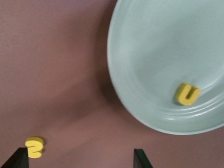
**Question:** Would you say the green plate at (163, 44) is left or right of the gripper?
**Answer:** Right.

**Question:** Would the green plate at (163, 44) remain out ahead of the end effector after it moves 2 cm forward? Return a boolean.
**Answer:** True

